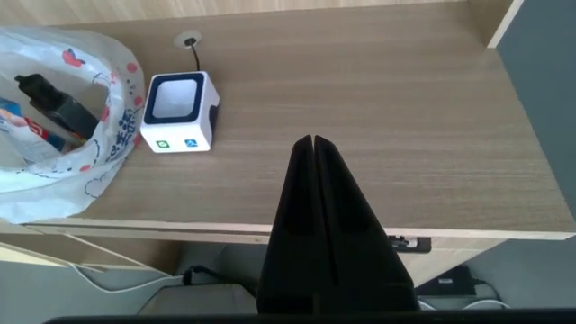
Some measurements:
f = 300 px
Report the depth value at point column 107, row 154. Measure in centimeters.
Approximately 41.3 cm.
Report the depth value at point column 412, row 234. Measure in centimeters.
Approximately 38.5 cm.
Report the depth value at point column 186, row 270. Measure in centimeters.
Approximately 106.8 cm.
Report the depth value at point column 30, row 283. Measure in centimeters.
Approximately 111.2 cm.
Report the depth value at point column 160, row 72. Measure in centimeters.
Approximately 57.2 cm.
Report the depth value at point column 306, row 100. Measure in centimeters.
Approximately 49.9 cm.
